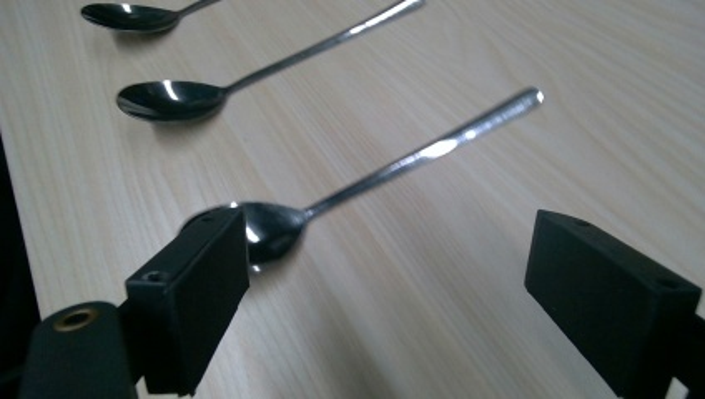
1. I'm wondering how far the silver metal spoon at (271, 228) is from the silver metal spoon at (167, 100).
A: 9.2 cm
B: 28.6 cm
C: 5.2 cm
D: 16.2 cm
A
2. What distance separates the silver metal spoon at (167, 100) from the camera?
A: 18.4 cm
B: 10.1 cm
A
